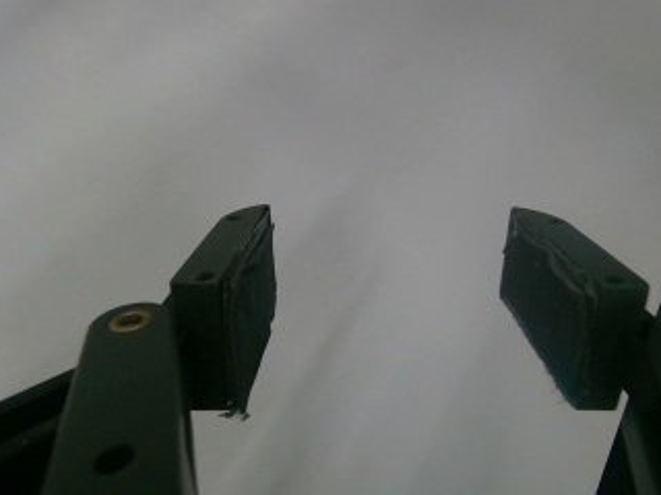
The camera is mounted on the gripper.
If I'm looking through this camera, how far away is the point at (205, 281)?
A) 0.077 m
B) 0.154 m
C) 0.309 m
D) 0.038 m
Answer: A
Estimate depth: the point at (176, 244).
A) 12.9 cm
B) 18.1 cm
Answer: B
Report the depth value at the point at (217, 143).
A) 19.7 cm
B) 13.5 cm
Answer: A
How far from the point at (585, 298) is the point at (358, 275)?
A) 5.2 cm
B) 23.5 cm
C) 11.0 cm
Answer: C
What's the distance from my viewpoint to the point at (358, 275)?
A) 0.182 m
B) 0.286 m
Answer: A
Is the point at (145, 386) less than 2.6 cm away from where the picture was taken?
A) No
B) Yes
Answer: A
